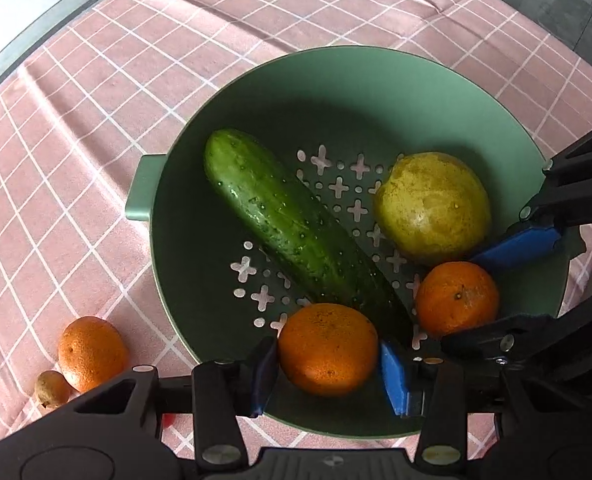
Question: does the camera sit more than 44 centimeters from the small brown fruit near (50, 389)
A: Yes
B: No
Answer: B

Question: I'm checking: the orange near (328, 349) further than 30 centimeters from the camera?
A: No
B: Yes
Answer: A

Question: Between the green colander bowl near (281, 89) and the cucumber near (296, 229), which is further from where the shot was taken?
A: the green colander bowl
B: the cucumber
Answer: A

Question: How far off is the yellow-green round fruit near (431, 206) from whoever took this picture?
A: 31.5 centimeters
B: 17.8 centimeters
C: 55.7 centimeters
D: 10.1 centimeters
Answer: B

